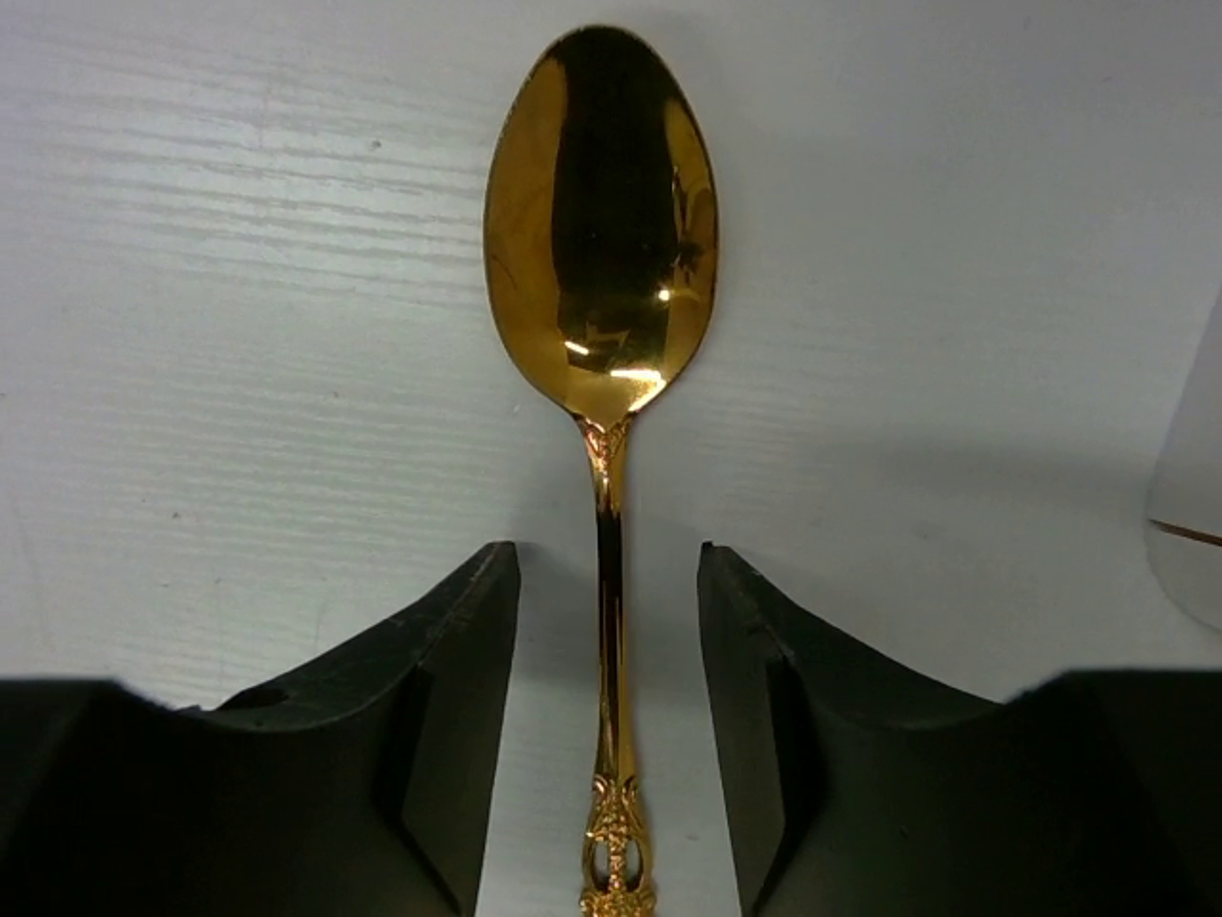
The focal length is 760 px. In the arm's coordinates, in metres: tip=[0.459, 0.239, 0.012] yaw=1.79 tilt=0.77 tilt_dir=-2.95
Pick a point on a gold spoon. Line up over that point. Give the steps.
Gold spoon: at (600, 211)
Where the gripper would land: (604, 559)
Gap right in the image: about 0.000 m
Gap up in the image: about 0.066 m
Image right, in the arm's axes = (cos(yaw), sin(yaw)) = (cos(1.79), sin(1.79)) = (-0.217, 0.976)
Image up, in the arm's axes = (-sin(yaw), cos(yaw)) = (-0.976, -0.217)
Move = gap right * image right + gap up * image up = 0.000 * (-0.217, 0.976) + 0.066 * (-0.976, -0.217) = (-0.064, -0.014) m
Target = tip + move = (0.459, 0.239) + (-0.064, -0.014) = (0.395, 0.225) m
Distance to move = sqrt((-0.064)^2 + (-0.014)^2) = 0.066 m
Already lined up (within 0.02 m)? 0.066 >= 0.02, so no
